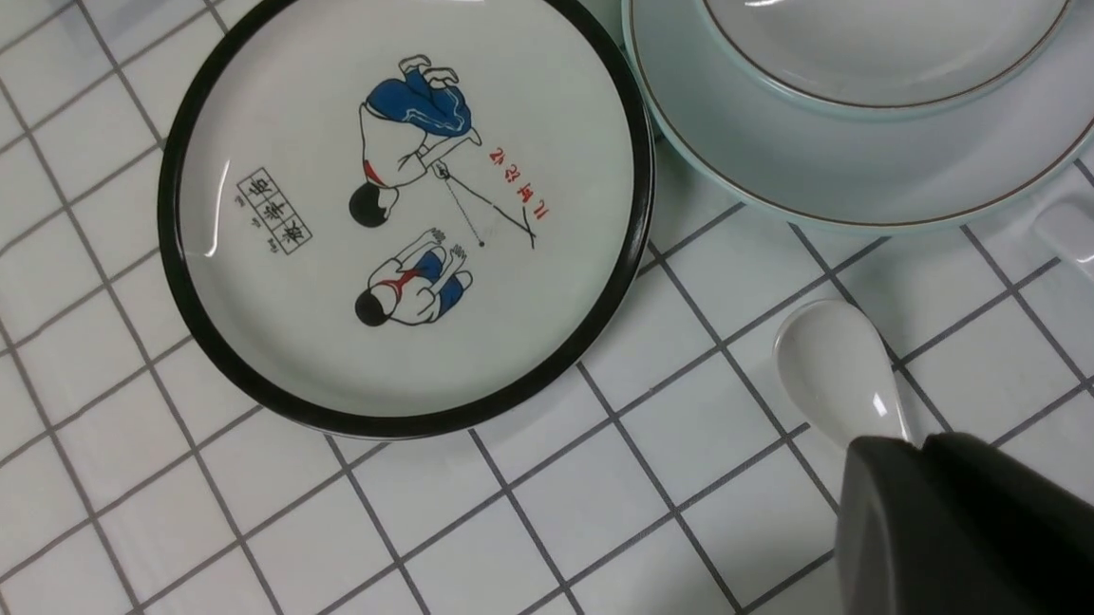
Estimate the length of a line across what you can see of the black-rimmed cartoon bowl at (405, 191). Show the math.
Actual size ≈ 18.5 cm
Opposite edges: (163, 166), (648, 217)
Size in pixels = √((648 − 163)² + (217 − 166)²) = 488 px
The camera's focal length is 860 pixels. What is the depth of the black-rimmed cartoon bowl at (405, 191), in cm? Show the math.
Distance = focal length × actual size ÷ size in pixels = 860 × 18.5 ÷ 488 = 32.6 cm
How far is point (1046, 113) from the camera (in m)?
0.300
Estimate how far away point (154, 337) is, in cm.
33.9
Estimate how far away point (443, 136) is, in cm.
33.2
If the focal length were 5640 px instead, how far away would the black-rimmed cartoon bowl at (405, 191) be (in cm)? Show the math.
Distance = focal length × actual size ÷ size in pixels = 5640 × 18.5 ÷ 488 = 213.8 cm
